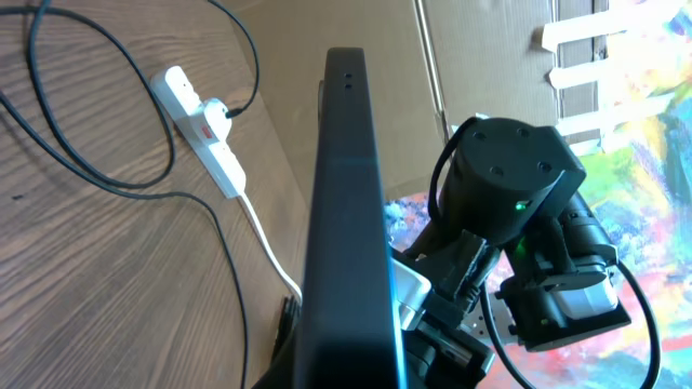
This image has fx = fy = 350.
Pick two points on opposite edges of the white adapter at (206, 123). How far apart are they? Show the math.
Real size ≈ 20.4 cm
Opposite edges: (168, 68), (246, 180)
Size in pixels = √((246 - 168)² + (180 - 68)²) = 136 px
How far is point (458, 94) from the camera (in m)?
0.922
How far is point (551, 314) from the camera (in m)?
0.270
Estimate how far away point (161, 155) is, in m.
0.427
